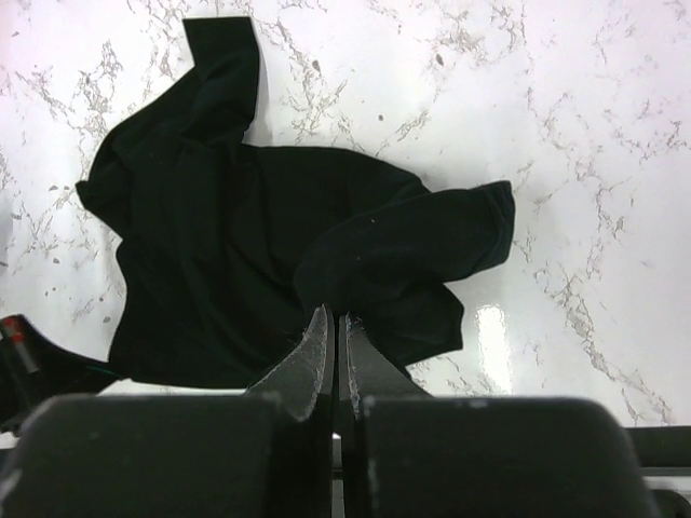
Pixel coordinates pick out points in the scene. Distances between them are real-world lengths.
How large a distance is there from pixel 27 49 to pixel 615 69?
27.21 inches

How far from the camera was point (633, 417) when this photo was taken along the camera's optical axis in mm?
350

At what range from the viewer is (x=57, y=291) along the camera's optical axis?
1.649ft

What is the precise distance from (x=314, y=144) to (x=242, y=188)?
88mm

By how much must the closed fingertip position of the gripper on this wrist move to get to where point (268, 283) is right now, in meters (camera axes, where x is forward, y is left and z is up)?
(0.262, 0.071, -0.002)

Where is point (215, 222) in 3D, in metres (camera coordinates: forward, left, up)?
(0.399, 0.121, 0.035)

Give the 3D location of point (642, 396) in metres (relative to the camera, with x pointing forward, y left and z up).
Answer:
(0.349, -0.251, -0.114)

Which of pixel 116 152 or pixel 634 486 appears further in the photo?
pixel 116 152

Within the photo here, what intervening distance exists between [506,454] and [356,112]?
0.433m

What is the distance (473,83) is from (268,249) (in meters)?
0.256

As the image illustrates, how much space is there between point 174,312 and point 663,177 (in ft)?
1.540

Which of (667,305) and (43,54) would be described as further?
(43,54)

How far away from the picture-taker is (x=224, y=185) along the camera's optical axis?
1.328 ft

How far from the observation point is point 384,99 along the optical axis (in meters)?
0.426

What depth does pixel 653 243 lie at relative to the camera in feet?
1.172

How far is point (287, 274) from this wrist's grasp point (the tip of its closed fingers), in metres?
0.267

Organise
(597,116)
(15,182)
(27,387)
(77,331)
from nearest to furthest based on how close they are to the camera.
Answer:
(27,387), (597,116), (77,331), (15,182)

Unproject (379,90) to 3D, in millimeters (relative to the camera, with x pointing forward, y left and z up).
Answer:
(429, -37, 173)

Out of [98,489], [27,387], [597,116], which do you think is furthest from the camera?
[597,116]

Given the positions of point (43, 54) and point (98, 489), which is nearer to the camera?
point (98, 489)

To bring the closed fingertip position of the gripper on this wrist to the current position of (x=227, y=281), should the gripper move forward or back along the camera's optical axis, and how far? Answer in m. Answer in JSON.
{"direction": "forward", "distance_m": 0.260}

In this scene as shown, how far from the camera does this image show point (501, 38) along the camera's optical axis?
404mm

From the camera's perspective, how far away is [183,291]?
430 millimetres

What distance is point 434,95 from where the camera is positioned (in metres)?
0.414

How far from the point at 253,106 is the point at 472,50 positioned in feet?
0.750

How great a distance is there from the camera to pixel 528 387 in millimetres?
371

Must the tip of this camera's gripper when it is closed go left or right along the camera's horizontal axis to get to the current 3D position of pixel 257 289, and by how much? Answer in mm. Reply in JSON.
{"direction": "left", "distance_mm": 81}
